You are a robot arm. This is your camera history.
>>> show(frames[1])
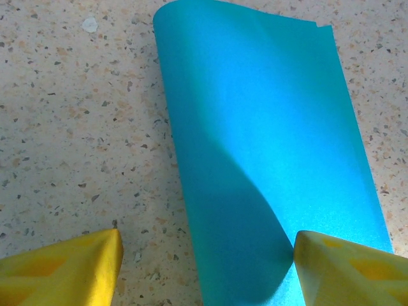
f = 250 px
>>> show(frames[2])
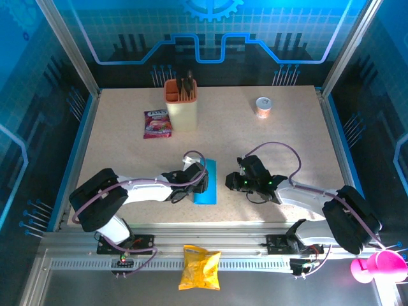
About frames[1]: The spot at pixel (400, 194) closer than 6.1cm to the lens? No.
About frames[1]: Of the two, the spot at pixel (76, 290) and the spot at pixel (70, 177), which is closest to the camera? spot at pixel (76, 290)
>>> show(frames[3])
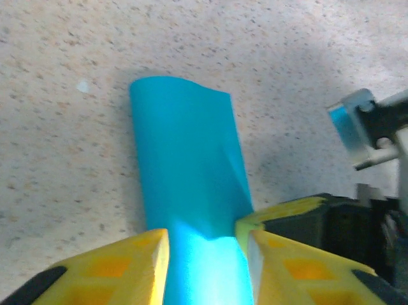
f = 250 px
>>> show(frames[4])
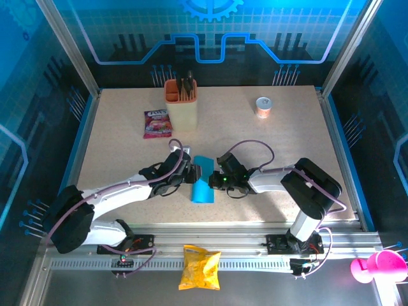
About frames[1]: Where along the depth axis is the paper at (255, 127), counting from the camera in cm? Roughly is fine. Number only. 10
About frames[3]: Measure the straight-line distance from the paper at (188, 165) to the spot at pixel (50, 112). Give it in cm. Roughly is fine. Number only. 10
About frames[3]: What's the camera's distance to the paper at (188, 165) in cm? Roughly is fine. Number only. 18
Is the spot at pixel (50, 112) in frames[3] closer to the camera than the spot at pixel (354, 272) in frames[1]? No.
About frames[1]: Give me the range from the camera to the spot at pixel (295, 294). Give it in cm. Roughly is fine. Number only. 9
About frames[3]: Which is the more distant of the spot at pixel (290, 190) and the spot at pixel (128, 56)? spot at pixel (290, 190)
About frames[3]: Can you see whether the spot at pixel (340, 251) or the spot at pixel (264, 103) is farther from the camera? spot at pixel (264, 103)
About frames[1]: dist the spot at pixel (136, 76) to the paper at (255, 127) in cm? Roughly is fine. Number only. 6
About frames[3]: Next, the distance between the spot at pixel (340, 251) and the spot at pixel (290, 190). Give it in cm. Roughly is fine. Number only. 8
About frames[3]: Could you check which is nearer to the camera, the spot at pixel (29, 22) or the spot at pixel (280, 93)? spot at pixel (29, 22)
